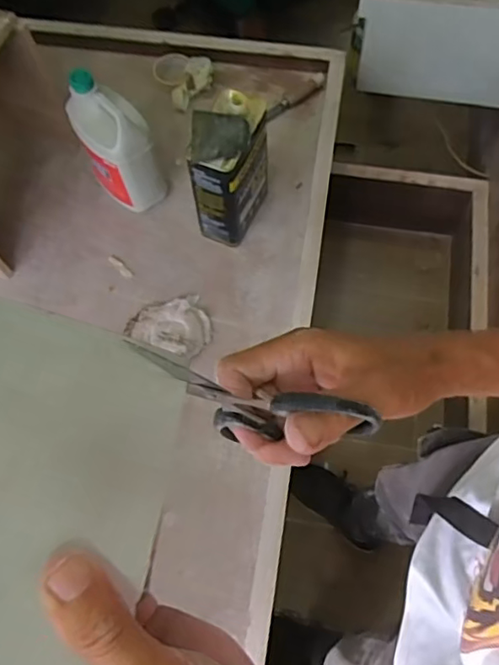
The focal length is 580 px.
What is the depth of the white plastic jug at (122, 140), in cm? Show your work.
Edge pixels: (81, 68), (149, 209)
Real size ≈ 30.1 cm
Size in pixels = sqrt((149 - 81)^2 + (209 - 68)^2) = 157 px
Depth = focal length * real size / size in pixels = 580 * 30.1 / 157 = 111.2 cm
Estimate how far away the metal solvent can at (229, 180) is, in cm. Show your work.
Edge pixels: (229, 89), (229, 246)
Real size ≈ 29.1 cm
Size in pixels = 246 - 89 = 157 px
Depth = focal length * real size / size in pixels = 580 * 29.1 / 157 = 107.5 cm
